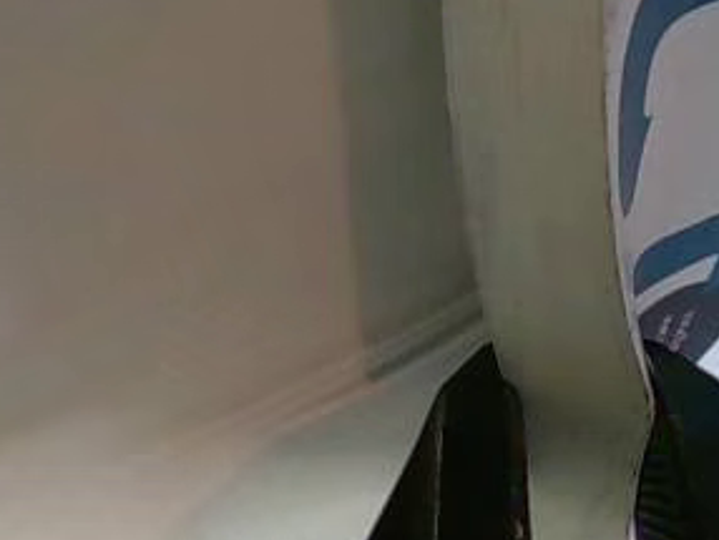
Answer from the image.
**Question:** What's the camera's distance to pixel x=378, y=526? Round it.
**Answer:** 8 centimetres.

**Question:** Which object lies further away from the lens, pixel x=250, y=114 or pixel x=46, y=475?
**Answer:** Pixel x=46, y=475.

**Question:** Tell me the distance between the camera and pixel x=245, y=54. Round it.
**Answer:** 8 centimetres.

**Question:** i need the depth for pixel x=255, y=325
Round it.
**Answer:** 10 centimetres.

**Question:** Length of the straight line joining pixel x=378, y=526 and pixel x=245, y=54? Round it.
**Answer:** 4 centimetres.

**Question:** please estimate depth for pixel x=715, y=224
Round it.
**Answer:** 11 centimetres.

